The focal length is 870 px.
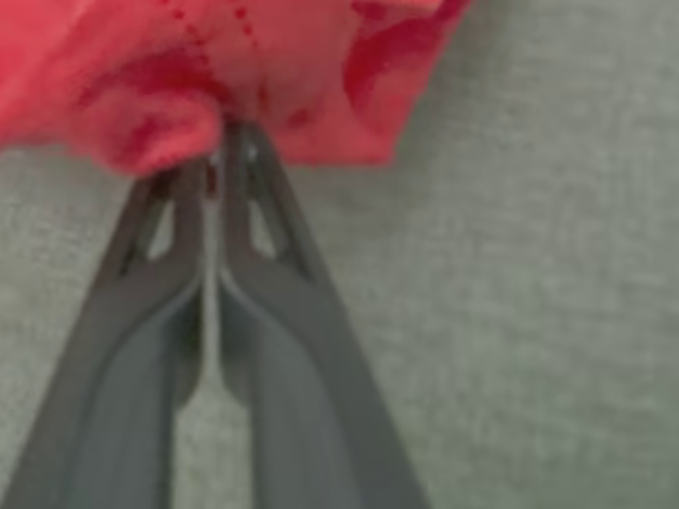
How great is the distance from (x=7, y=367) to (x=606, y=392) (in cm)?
10.1

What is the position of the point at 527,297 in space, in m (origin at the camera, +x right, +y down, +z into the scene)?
(0.032, 0.007, 0.160)

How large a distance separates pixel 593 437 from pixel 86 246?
0.092m

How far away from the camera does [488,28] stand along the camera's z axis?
0.605 ft

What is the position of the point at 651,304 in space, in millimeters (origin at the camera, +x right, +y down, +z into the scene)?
(53, 8, 161)

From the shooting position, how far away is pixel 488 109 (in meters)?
0.176

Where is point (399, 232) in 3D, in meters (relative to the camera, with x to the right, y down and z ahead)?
(0.011, -0.004, 0.164)

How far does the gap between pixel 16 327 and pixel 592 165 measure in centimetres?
11.1

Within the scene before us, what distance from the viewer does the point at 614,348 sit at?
0.518ft

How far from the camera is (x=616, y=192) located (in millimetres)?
170

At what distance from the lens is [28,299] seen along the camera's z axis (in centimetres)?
15.5

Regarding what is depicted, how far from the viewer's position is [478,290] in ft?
0.526

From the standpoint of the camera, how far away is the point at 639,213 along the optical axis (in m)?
0.168

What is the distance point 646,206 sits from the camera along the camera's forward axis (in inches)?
6.64

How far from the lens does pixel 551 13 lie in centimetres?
18.7
